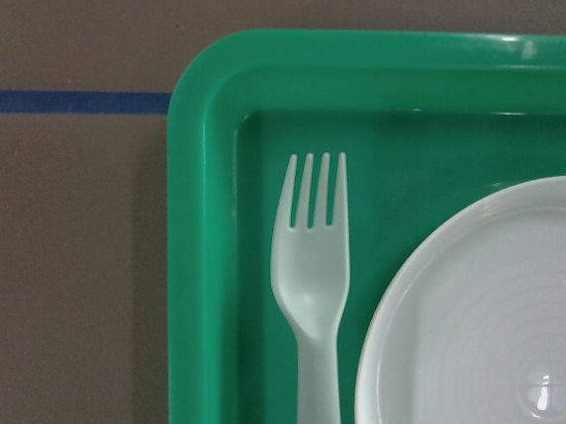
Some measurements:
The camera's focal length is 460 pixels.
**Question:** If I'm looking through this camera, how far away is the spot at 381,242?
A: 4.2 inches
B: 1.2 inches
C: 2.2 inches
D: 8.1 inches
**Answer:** D

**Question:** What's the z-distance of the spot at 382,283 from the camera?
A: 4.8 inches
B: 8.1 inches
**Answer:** B

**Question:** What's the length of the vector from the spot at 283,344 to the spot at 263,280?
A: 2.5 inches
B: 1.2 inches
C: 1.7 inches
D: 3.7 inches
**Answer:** B

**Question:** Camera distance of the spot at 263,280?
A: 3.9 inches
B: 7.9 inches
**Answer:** B

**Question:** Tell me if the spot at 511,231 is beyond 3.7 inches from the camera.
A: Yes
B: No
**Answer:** A

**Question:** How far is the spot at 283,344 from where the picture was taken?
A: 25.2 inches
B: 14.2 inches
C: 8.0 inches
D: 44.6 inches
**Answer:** C

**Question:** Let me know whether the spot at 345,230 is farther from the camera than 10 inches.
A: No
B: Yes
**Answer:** A

